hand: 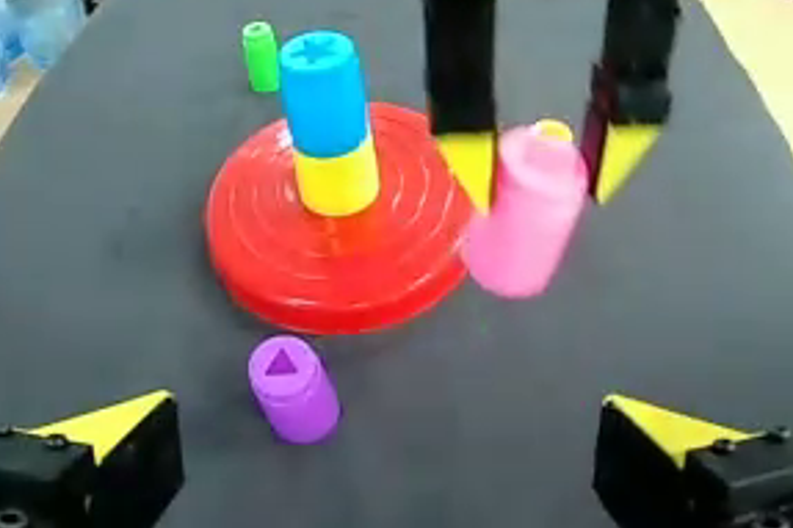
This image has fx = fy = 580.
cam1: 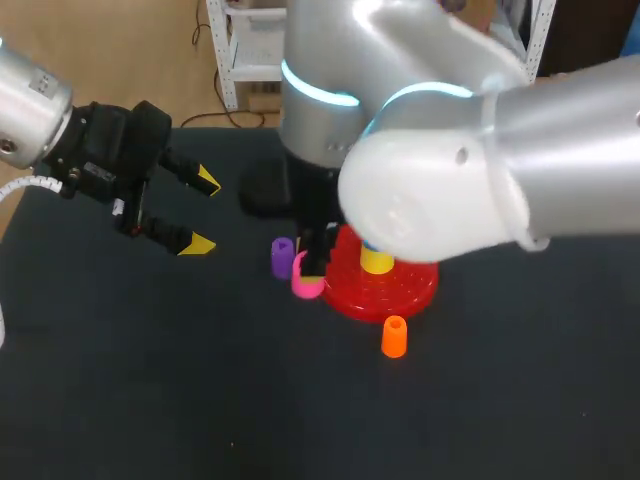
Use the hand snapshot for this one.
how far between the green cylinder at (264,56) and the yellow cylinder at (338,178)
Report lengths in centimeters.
around 17.4 cm
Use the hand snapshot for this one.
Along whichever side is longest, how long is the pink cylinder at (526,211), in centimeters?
around 7.1 cm
